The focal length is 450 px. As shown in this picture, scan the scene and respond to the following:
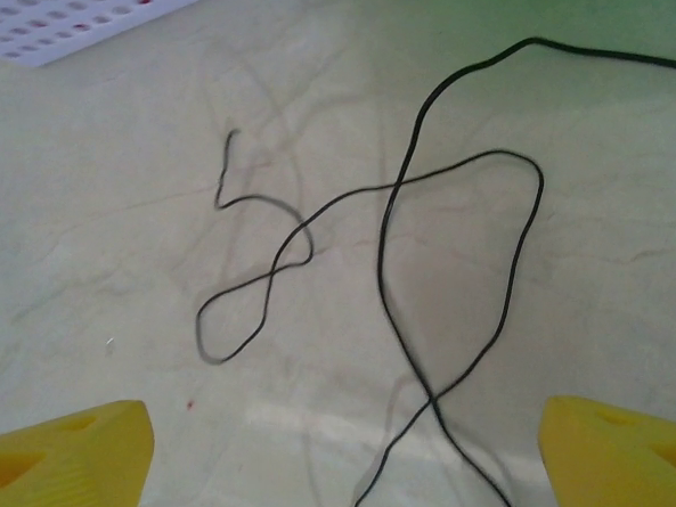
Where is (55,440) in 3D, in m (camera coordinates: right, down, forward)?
(-0.047, 0.031, 0.074)

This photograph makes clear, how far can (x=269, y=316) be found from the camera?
0.779 feet

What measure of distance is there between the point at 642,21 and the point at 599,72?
0.022 meters

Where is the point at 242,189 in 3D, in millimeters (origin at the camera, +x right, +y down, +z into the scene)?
(-51, -34, 240)

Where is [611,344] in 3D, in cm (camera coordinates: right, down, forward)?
(11.1, 3.7, 18.0)

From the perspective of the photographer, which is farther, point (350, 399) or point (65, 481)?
point (350, 399)

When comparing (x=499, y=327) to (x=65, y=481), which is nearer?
(x=65, y=481)

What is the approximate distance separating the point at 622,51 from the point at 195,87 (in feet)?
0.675

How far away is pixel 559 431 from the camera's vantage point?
8.6 cm

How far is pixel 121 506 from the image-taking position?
83mm

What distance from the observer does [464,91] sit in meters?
0.196

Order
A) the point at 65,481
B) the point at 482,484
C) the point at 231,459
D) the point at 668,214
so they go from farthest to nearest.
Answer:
1. the point at 231,459
2. the point at 482,484
3. the point at 668,214
4. the point at 65,481

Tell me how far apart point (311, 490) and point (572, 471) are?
18.1 centimetres

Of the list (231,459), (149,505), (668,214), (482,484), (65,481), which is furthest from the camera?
(149,505)

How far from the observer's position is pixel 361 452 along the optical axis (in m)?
0.221

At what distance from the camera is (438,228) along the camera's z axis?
0.203m

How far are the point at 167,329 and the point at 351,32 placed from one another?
0.630 ft

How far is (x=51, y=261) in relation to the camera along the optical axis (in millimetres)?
297

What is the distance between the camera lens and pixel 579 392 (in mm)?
185

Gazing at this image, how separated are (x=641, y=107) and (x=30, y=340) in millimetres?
378

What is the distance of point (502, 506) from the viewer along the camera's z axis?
0.198 metres

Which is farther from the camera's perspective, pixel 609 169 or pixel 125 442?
pixel 609 169

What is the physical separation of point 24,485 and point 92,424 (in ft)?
0.059
